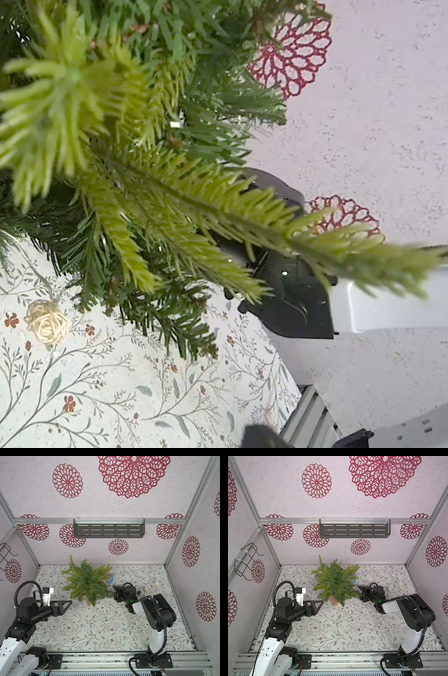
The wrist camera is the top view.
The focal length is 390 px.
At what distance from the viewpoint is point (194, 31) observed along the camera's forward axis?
5.63 inches

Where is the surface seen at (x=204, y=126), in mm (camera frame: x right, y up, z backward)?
(-9, 37, -163)

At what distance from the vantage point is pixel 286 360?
2.769 feet

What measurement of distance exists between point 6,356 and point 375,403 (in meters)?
0.720

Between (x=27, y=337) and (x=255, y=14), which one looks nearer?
(x=255, y=14)

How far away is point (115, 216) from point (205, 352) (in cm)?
12.5

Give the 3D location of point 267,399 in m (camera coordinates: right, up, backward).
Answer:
(0.058, -0.257, -0.656)

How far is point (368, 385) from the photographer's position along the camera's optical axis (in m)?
0.840

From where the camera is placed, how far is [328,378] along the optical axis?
0.862 m

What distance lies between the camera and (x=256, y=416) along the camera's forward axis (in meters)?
0.608

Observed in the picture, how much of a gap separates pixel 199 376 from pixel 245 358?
14.0 centimetres

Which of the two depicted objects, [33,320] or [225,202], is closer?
[225,202]

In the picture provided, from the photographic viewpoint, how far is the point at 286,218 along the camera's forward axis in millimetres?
101

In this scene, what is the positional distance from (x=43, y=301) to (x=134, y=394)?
0.143 metres

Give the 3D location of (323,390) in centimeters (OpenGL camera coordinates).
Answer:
(17.8, -30.7, -86.5)

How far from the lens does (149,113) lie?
13.2cm

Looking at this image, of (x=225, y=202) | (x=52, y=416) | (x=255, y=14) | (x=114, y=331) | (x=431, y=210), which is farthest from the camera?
(x=431, y=210)

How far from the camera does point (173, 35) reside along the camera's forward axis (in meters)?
0.133

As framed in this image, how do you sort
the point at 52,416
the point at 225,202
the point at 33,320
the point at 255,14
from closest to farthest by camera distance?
the point at 225,202, the point at 255,14, the point at 52,416, the point at 33,320

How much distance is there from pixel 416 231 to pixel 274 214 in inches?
30.52

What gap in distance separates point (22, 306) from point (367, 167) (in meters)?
0.679

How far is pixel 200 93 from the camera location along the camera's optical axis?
0.160 metres
